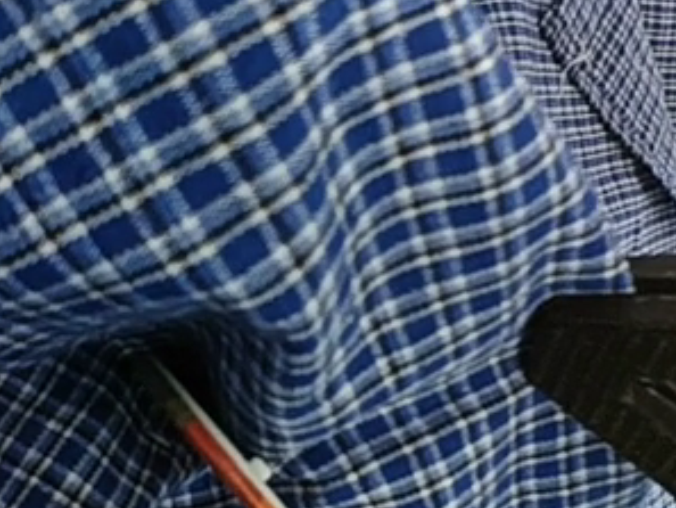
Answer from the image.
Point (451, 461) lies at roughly 109 mm from the camera.
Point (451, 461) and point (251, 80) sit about 67 mm from each other.
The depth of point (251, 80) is 66 mm.
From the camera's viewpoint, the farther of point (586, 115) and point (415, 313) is point (586, 115).
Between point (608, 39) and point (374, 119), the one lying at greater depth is point (608, 39).
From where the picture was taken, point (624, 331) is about 98 mm away.
